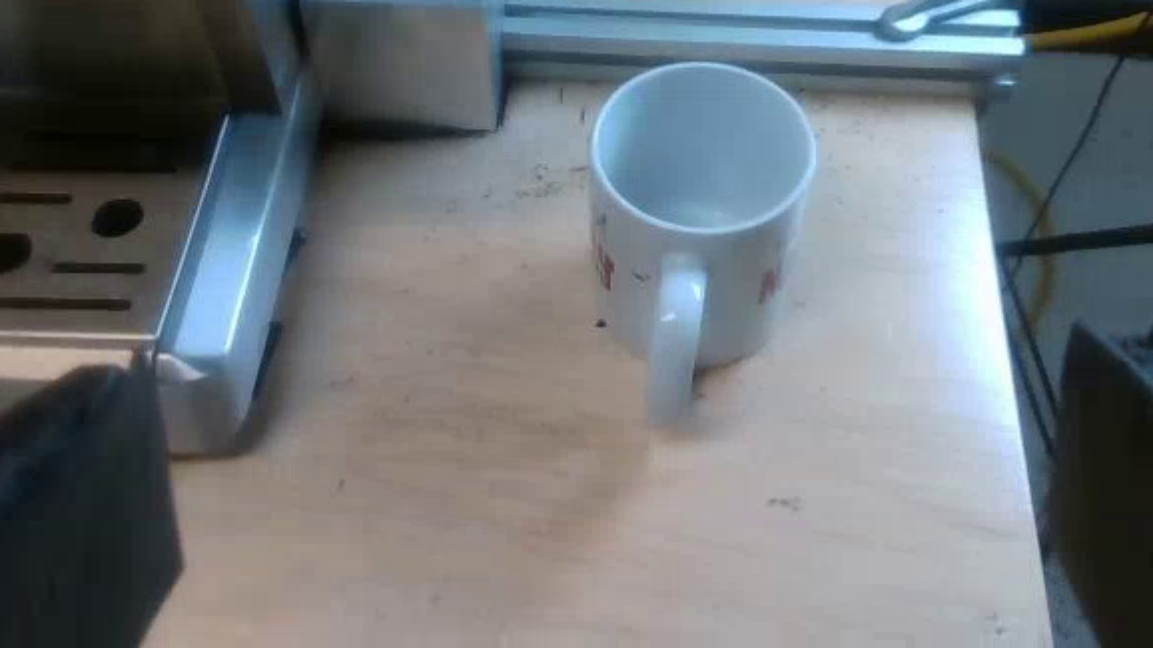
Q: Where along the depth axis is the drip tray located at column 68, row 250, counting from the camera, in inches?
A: 17.9 in.
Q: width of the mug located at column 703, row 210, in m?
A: 0.074 m.
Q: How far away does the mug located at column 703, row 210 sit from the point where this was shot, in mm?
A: 515 mm.
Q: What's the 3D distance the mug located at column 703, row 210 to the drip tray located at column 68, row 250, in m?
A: 0.248 m.
